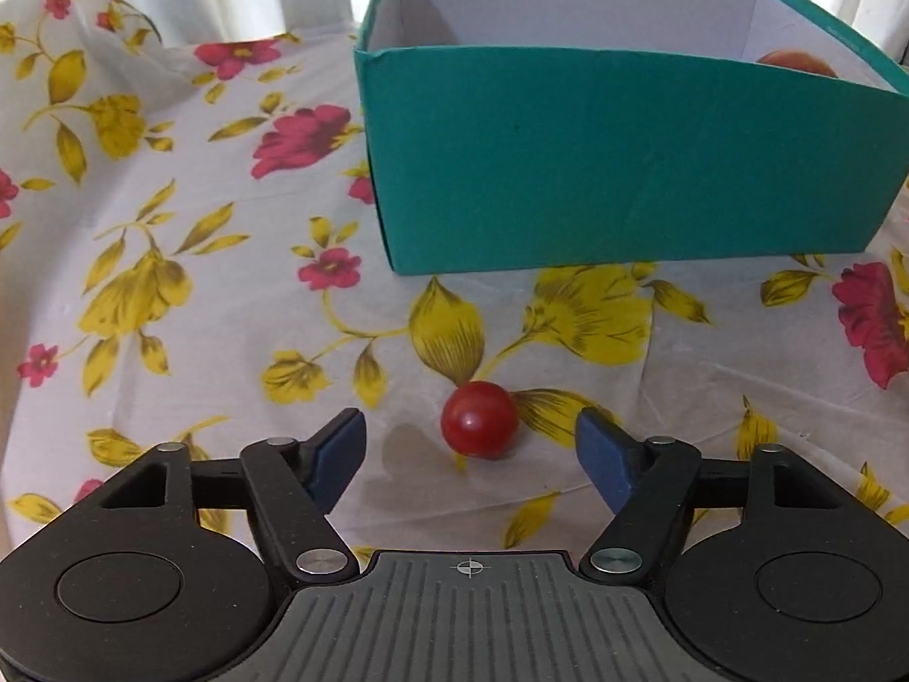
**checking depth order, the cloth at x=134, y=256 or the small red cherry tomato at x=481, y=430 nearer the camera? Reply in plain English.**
Of the cloth at x=134, y=256 and the small red cherry tomato at x=481, y=430, nearest the camera position is the small red cherry tomato.

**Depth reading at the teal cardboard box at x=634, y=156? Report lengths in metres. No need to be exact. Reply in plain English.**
From the viewpoint of this photo, the teal cardboard box at x=634, y=156 is 0.18 meters away.

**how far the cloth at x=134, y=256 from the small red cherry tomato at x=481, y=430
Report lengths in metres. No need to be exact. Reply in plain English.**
The cloth at x=134, y=256 and the small red cherry tomato at x=481, y=430 are 0.23 meters apart.

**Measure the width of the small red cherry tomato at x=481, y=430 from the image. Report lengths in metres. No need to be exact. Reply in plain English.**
The true width of the small red cherry tomato at x=481, y=430 is 0.03 meters.

